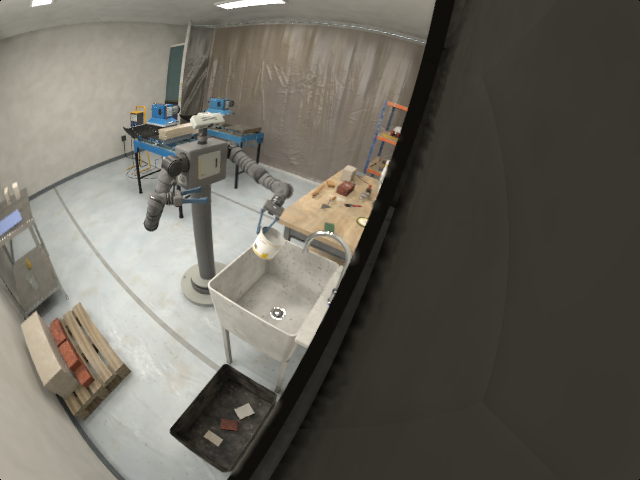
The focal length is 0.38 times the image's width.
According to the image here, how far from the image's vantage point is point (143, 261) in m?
2.027

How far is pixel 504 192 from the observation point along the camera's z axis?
17.4 centimetres

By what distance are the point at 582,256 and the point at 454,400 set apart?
0.120 m

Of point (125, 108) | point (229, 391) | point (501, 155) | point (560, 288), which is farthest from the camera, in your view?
point (125, 108)

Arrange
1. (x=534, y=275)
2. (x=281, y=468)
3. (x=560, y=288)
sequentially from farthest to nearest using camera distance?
(x=281, y=468) > (x=534, y=275) > (x=560, y=288)

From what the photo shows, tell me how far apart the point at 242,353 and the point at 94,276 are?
5.807 ft

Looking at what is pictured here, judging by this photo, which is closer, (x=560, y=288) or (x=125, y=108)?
(x=560, y=288)

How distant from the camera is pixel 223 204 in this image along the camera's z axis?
3205 millimetres

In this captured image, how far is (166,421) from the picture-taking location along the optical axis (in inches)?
40.02

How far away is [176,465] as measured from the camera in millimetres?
802

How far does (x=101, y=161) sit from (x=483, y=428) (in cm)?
606.9

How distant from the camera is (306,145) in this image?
4167 mm

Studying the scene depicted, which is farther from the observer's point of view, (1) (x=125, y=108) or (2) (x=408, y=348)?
(1) (x=125, y=108)

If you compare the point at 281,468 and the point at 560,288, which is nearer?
the point at 560,288

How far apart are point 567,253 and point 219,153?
1620 millimetres

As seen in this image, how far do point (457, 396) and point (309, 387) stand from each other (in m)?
1.702

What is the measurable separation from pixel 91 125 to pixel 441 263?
228.88 inches

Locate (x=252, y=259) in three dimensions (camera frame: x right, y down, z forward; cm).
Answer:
(-39.7, 11.5, 137.5)

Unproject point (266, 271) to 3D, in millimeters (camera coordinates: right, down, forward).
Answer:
(-365, 215, 1604)

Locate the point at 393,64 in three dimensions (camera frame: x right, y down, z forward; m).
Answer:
(1.141, -2.725, 2.921)

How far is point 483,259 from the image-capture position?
179mm

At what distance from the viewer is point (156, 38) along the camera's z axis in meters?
3.026

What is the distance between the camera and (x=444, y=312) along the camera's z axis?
0.219m
